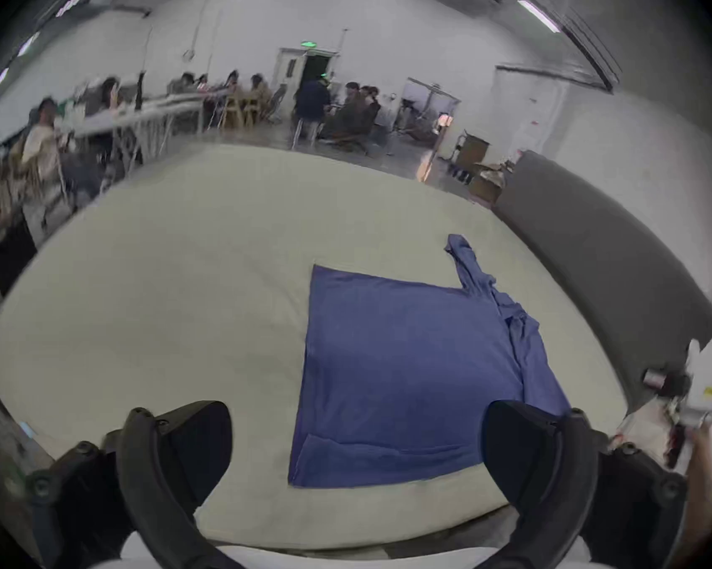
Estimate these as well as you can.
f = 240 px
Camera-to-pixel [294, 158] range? approx. 1080 mm
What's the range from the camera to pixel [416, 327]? approx. 454 mm
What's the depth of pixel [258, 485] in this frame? approx. 202 mm
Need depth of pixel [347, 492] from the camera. approx. 222 mm
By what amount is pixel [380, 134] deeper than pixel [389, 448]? approx. 4938 mm
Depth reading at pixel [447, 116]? approx. 5691 mm
